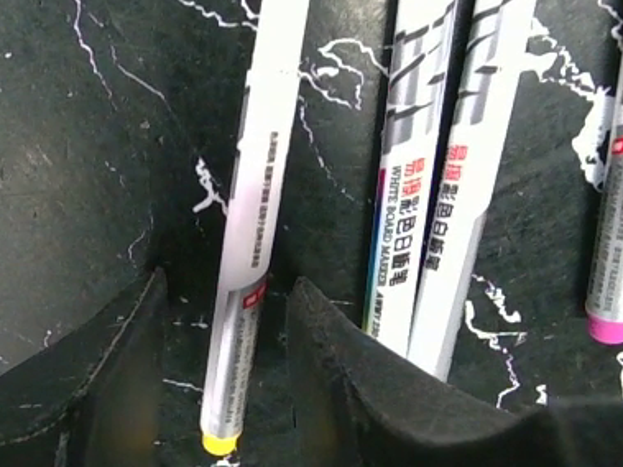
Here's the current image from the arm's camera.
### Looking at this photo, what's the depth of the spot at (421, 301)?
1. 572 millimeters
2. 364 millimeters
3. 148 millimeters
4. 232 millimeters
3

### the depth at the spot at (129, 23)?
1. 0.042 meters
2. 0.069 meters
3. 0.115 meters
3

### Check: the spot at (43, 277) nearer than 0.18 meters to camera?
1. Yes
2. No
1

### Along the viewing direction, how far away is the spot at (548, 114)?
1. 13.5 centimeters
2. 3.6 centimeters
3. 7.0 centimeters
1

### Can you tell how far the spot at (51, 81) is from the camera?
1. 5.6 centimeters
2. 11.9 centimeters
2

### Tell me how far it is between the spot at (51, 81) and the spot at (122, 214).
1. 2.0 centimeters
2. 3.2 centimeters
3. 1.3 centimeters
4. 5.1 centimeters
2

